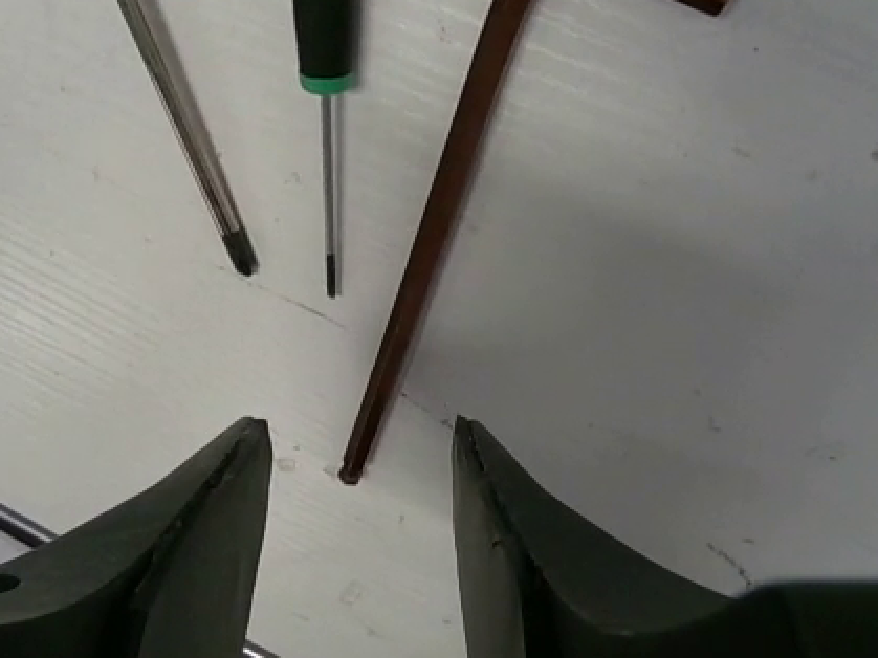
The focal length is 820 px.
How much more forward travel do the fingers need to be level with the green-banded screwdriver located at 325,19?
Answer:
approx. 0.052 meters
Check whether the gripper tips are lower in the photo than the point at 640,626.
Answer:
no
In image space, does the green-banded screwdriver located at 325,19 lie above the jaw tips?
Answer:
yes
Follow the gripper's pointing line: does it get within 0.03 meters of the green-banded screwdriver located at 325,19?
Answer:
no
